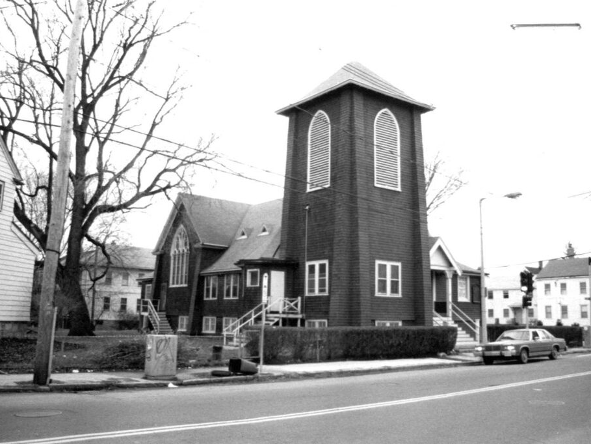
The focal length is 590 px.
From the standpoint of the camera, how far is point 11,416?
984 centimetres

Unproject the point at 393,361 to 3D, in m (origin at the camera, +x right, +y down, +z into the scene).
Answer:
(3.95, 5.65, 23.87)

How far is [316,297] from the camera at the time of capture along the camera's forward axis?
30.1 metres

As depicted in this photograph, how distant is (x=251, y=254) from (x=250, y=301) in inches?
118

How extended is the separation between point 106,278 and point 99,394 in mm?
56671

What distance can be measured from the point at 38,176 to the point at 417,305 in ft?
77.2

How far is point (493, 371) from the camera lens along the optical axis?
789 inches

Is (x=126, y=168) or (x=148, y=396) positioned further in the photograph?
(x=126, y=168)

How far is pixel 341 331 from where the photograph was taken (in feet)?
77.0

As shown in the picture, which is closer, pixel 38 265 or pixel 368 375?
pixel 368 375

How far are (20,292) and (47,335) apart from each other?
52.7ft

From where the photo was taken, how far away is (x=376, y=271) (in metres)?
29.5

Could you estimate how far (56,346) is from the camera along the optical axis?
22744 mm

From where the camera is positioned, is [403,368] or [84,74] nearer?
[403,368]

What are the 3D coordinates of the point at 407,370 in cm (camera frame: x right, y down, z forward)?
(416, 547, 2179)

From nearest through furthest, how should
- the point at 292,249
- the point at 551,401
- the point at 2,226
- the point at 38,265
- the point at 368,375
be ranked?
1. the point at 551,401
2. the point at 368,375
3. the point at 2,226
4. the point at 292,249
5. the point at 38,265

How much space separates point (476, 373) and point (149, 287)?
32.7 meters

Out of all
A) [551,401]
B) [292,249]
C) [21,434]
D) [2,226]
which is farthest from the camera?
[292,249]

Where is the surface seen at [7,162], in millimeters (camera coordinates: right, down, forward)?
(-13531, -2796, 27925)

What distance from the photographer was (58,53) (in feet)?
97.1

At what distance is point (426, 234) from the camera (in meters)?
31.7

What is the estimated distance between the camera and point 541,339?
2631cm

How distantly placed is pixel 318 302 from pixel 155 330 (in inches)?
601
